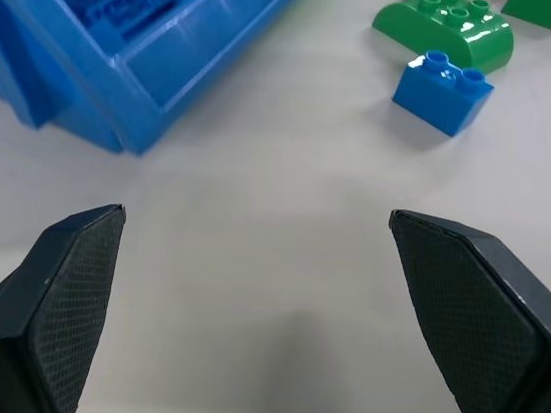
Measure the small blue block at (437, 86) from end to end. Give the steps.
True size ≈ 3.3 cm
Edges: (407, 68), (478, 111)
Size in pixels = √((478 - 407)² + (111 - 68)²) = 83 px
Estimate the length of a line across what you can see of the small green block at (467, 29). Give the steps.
True size ≈ 6.2 cm
Edges: (391, 4), (512, 45)
Size in pixels = √((512 - 391)² + (45 - 4)²) = 128 px
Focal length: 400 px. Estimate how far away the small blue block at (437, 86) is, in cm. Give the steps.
Distance from the camera = focal length × true size / size in pixels = 400 × 3.3 / 83 = 15.9 cm
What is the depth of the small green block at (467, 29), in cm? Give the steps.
Distance from the camera = focal length × true size / size in pixels = 400 × 6.2 / 128 = 19.4 cm
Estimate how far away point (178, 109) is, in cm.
14.2
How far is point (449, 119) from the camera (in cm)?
16.3
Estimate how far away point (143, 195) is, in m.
0.145
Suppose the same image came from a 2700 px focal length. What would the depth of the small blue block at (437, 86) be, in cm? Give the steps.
Distance from the camera = focal length × true size / size in pixels = 2700 × 3.3 / 83 = 107.3 cm
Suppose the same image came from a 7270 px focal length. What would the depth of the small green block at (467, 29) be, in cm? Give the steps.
Distance from the camera = focal length × true size / size in pixels = 7270 × 6.2 / 128 = 352.1 cm
